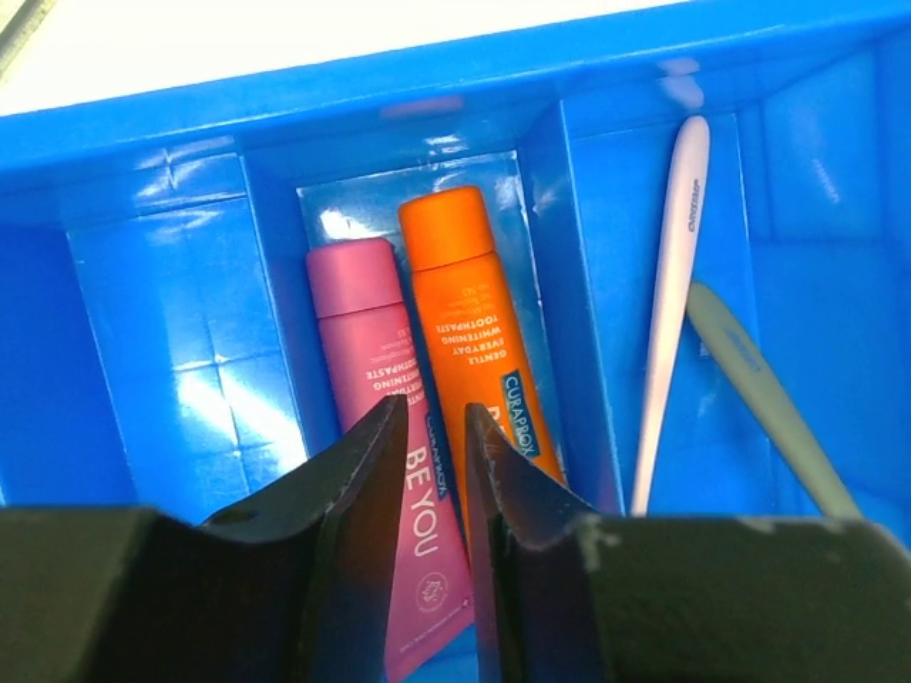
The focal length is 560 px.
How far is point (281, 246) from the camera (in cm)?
17.0
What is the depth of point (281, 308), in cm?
16.3
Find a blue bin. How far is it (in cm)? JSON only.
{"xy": [171, 299], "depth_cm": 20.4}
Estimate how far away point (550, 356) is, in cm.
21.7
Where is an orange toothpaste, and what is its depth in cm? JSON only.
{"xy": [463, 313], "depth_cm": 18.5}
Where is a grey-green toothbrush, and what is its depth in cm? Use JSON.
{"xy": [762, 406], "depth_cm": 18.9}
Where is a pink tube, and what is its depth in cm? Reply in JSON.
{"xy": [373, 342], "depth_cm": 18.2}
